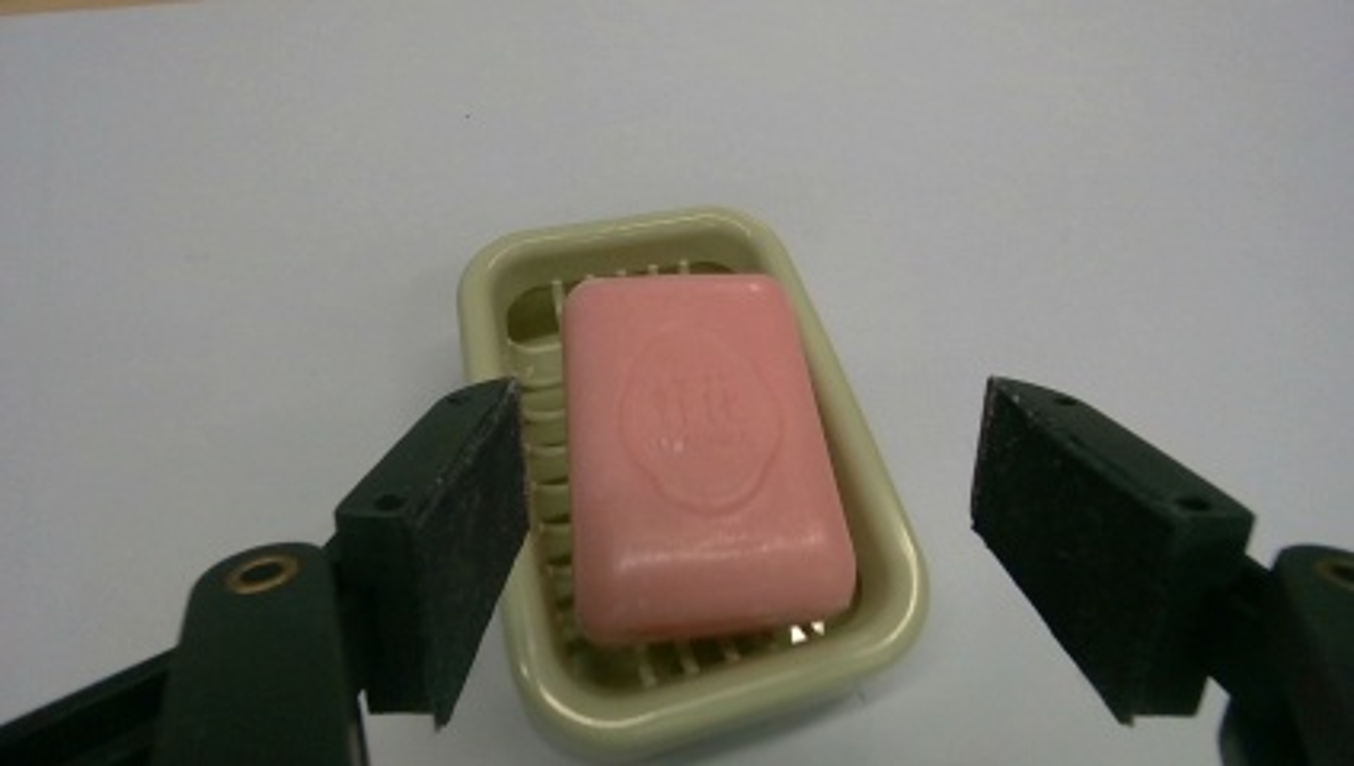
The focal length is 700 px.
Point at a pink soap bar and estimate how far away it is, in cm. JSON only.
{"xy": [713, 537], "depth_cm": 12.8}
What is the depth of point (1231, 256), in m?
0.240
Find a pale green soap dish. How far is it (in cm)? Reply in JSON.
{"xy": [624, 703], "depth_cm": 12.5}
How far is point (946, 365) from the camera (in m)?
0.207
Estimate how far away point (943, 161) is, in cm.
25.4
